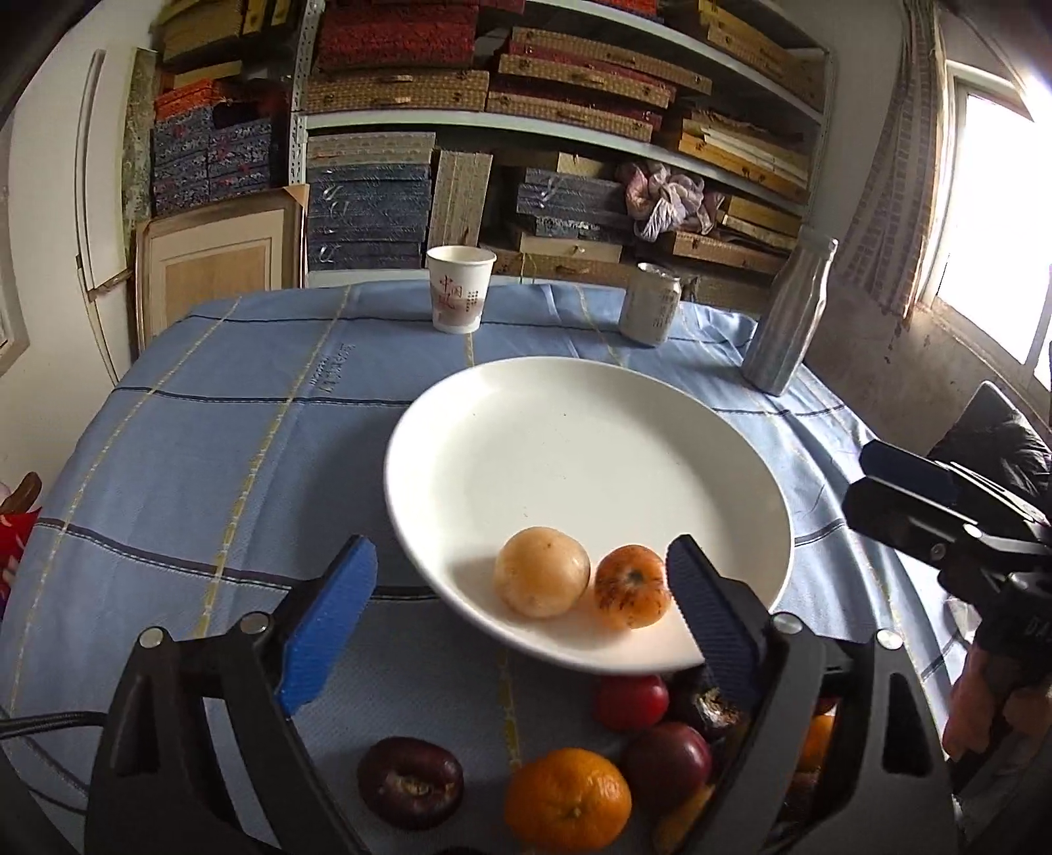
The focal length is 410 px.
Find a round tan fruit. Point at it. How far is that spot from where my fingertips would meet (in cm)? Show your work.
Where the fingertips would meet: at (519, 539), depth ≈ 13.1 cm
Round tan fruit: at (542, 574), depth ≈ 16.9 cm
Ahead = object depth − fingertip depth = 16.9 − 13.1 = 3.8 cm
Right of the fingertips ≈ 1.0 cm
Down from the fingertips ≈ 2.7 cm
Total distance = √(ahead² + right² + down²) = √(3.8² + 1.0² + 2.7²) = 4.8 cm
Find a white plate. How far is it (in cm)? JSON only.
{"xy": [597, 452], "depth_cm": 29.2}
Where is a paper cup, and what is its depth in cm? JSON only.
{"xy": [458, 271], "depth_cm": 37.3}
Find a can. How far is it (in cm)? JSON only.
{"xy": [648, 310], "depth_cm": 43.8}
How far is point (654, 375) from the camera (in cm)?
41.2
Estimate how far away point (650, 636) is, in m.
0.172
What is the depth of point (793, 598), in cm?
20.8
